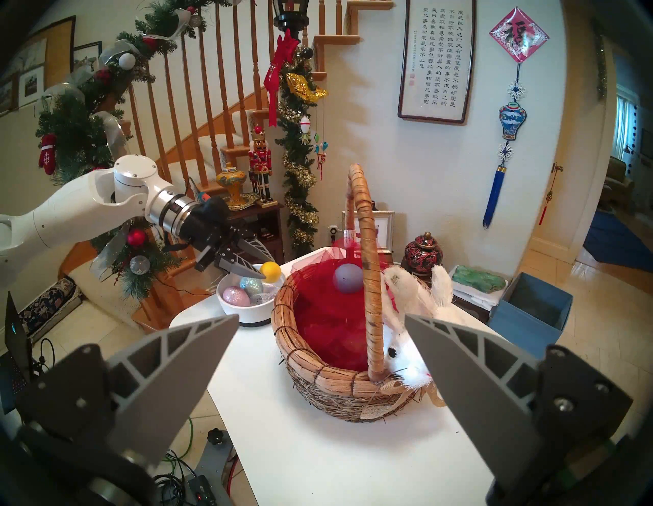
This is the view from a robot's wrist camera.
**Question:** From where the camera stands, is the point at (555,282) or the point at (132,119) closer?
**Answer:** That's the point at (132,119).

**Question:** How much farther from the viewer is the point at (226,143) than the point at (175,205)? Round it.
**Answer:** My estimate is 95 centimetres.

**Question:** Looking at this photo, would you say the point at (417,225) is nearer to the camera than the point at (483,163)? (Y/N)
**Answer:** N

